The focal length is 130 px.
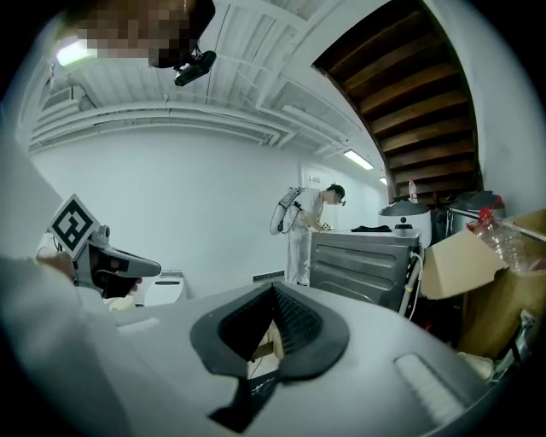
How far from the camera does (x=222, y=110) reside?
1.249 m

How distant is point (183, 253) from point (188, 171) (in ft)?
3.550

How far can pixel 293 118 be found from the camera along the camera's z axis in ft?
5.029

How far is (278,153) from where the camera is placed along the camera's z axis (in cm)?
217.0

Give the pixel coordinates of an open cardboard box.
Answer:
[461, 261]

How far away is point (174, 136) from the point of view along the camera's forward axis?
1.388m

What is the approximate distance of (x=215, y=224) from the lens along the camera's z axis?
1655 millimetres

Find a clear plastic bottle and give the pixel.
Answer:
(502,239)

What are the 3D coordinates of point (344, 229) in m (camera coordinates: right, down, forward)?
(1.778, 0.272, 2.979)

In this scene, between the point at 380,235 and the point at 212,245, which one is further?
the point at 212,245

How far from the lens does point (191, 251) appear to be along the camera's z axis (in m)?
1.490

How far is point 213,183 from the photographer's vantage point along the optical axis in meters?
1.659

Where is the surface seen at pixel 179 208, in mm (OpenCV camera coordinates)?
(-1191, -122, 1445)

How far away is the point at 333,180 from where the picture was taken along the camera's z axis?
2860 millimetres

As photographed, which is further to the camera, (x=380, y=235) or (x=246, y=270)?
(x=246, y=270)

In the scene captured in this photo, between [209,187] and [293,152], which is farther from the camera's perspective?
[293,152]

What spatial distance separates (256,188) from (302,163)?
1.135 m

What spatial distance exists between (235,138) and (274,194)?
1089mm

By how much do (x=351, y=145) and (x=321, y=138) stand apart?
0.871 metres
